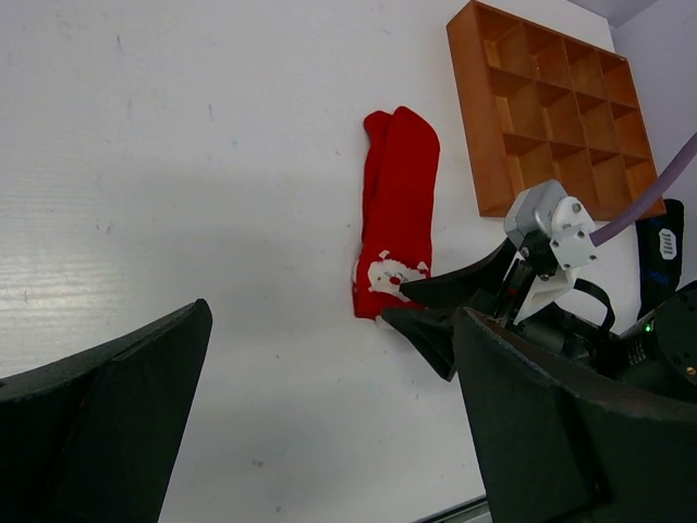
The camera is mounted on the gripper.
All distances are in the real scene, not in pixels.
Give an estimate of the distance between pixel 431,262 and pixel 345,149. No need to be exact.
Answer:
15 cm
depth of pixel 345,149
No need to be exact.
Answer:
43 cm
What distance is pixel 94,111 from the camera at? No need to be exact.
Answer:
33 cm
